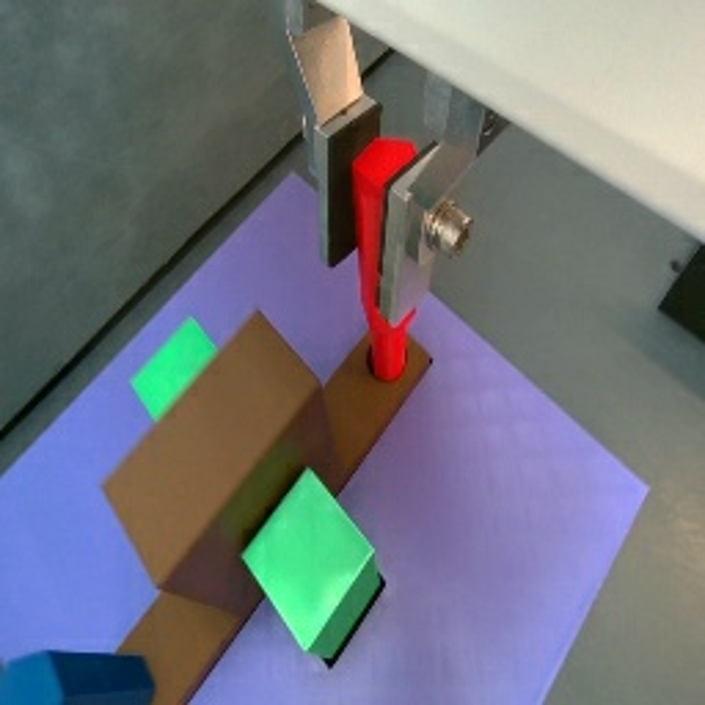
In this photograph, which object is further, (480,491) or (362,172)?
(480,491)

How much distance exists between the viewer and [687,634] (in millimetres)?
206

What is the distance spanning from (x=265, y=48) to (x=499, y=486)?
30.2cm

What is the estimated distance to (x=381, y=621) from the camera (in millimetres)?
174

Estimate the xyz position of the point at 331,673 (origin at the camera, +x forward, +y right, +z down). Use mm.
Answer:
(169, -5, 94)

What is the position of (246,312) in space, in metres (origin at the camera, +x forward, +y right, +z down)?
(0.238, -0.054, -0.018)

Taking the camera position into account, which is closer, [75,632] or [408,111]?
[75,632]

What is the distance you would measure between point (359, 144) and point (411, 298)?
0.138 ft

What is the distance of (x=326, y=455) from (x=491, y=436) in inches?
3.27

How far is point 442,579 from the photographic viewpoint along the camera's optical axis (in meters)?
0.18

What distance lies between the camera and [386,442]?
0.665 feet

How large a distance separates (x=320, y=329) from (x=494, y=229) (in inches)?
6.11

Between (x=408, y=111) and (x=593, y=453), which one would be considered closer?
(x=593, y=453)

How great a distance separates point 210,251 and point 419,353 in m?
0.20

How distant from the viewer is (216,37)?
32.3 centimetres

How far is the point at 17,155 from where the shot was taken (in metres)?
0.28

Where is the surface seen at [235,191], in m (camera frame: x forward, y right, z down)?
(0.342, -0.086, -0.098)

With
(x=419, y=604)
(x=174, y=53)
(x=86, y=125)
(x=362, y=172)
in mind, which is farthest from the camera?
(x=174, y=53)

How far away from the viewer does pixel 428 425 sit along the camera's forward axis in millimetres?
203

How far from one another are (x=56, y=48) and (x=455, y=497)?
1.057ft

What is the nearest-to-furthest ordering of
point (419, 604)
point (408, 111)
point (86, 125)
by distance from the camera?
1. point (419, 604)
2. point (86, 125)
3. point (408, 111)

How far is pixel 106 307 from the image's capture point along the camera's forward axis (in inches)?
12.07

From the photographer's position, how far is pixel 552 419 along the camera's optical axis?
0.648 ft
